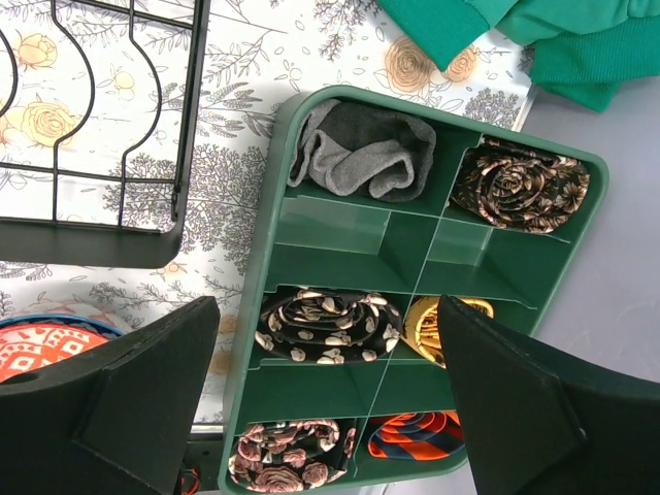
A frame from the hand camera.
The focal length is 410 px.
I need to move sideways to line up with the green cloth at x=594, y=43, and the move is 174 mm to the right.
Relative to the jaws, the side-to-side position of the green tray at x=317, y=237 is 10 mm to the left.
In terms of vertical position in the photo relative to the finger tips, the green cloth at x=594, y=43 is further up.
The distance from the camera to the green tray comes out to 326 mm.
